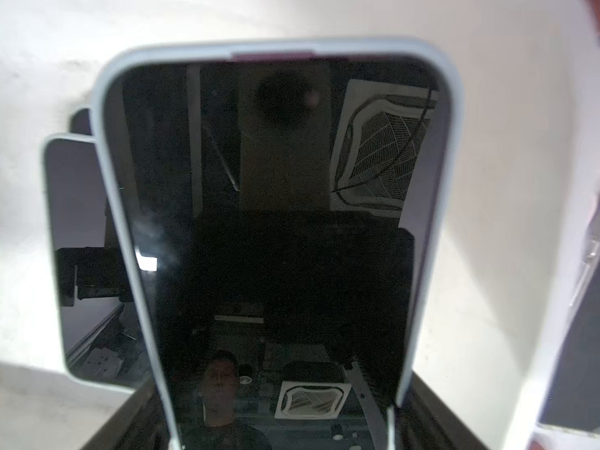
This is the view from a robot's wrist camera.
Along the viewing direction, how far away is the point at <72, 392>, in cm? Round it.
19 cm
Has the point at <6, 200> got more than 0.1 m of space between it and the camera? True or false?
True
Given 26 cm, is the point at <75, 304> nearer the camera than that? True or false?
True
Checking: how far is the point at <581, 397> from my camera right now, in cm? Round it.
19 cm
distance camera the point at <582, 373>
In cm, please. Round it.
18 cm
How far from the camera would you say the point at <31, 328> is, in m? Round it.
0.18 m
